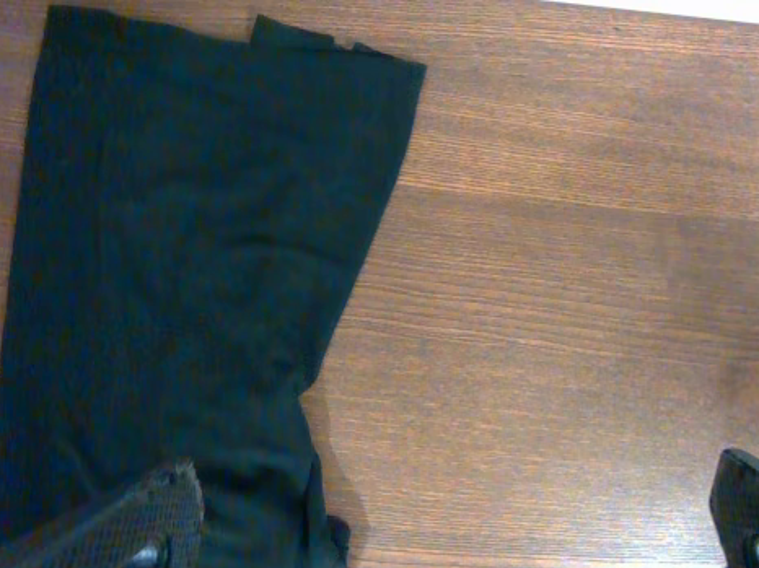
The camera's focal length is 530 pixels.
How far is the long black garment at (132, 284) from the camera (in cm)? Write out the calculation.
Real span ≈ 22.4 cm
Edges: (11, 265), (338, 317)
Span in pixels = √((338 − 11)² + (317 − 265)²) = 331 px
Depth = focal length × real span / span in pixels = 530 × 22.4 / 331 = 35.9 cm
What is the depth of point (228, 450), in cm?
34.5
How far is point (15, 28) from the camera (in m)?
0.37
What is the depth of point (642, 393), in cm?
36.5
